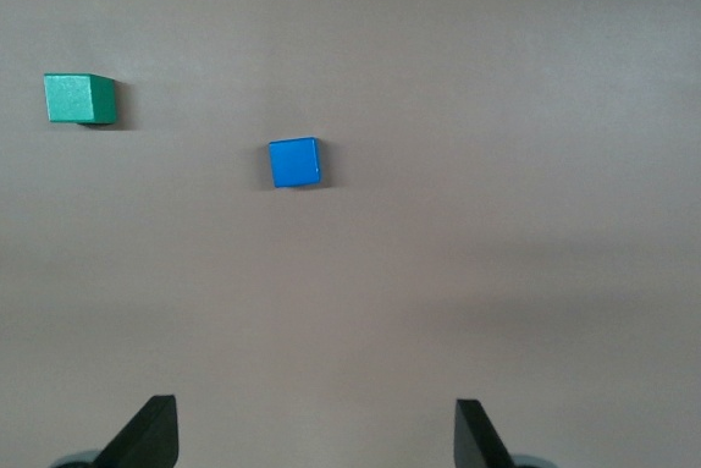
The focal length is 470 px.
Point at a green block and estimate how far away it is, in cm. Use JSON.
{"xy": [78, 98], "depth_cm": 49.1}
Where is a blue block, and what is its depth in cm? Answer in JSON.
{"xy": [293, 157], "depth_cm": 50.9}
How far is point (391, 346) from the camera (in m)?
0.605
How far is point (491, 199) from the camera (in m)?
0.570
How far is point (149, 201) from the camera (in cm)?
56.3
